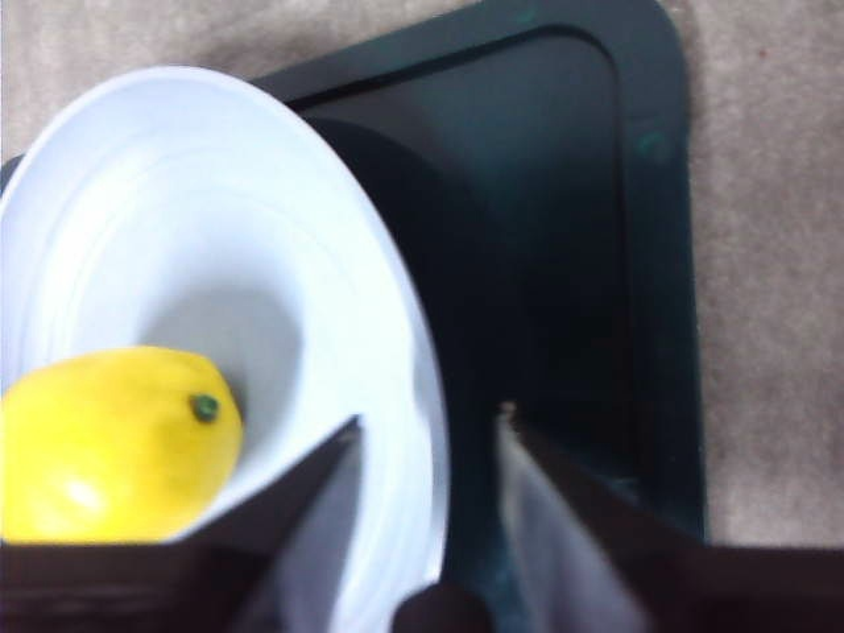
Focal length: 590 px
Could you estimate how far the lemon located at x=112, y=442 is from the camera?
0.134 m
how far forward along the tool axis is the plate located at x=198, y=238 relative to the finger tips
0.070 m
Left or right of the claw is the plate located at x=198, y=238?
left
gripper to the lemon located at x=112, y=442: go left or go right?
left
